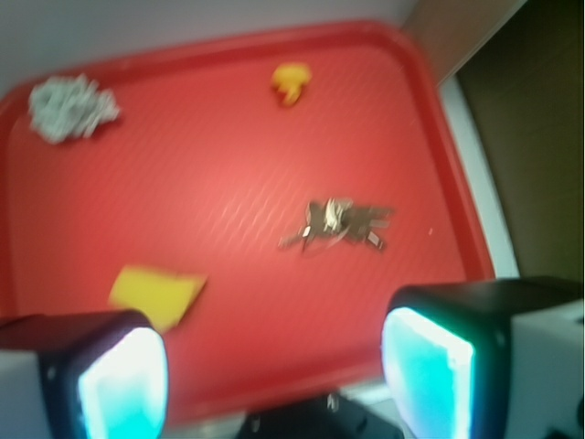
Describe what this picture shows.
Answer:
A red tray seen from above holds a few small scattered items, including a crumpled grey-white bundle, a yellow piece, a small yellow object and a dark metallic-looking item, with two glowing gripper fingers at the bottom of the view.
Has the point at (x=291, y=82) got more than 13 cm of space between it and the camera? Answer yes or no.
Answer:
yes
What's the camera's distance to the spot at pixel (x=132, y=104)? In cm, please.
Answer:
around 25.4 cm
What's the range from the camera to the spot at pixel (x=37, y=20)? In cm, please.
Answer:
around 20.1 cm
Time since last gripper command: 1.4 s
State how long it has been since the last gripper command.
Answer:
It has been 1.4 s since the last gripper command.
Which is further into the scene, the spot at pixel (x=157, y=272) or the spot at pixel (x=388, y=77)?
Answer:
the spot at pixel (x=388, y=77)
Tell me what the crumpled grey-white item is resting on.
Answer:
The red tray.
